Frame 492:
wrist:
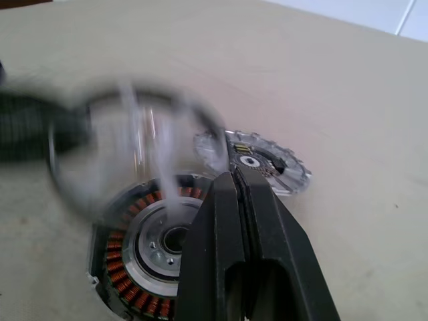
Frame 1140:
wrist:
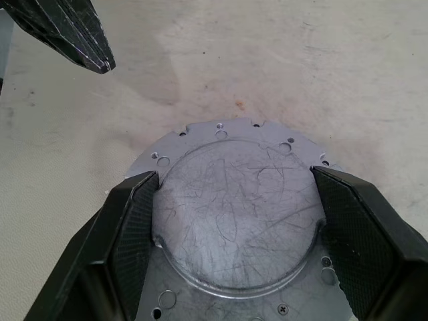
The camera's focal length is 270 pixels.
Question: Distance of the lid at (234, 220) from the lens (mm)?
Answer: 90mm

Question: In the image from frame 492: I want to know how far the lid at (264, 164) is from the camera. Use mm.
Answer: 198mm

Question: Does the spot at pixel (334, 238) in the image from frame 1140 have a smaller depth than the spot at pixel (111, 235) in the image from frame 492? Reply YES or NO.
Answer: YES

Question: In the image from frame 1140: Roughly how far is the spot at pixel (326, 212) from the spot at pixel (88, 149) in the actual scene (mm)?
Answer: 114mm

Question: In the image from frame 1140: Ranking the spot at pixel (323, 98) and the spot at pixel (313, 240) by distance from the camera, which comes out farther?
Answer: the spot at pixel (323, 98)

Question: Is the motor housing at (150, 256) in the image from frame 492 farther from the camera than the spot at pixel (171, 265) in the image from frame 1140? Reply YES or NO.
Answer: YES

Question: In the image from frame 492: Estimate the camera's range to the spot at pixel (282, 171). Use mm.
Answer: 193mm

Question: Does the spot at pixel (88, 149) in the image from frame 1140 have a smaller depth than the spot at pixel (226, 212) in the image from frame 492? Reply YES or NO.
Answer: NO

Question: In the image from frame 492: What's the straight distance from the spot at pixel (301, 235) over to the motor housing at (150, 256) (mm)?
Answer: 94mm

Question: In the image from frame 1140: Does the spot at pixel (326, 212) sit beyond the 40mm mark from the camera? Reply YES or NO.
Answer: YES

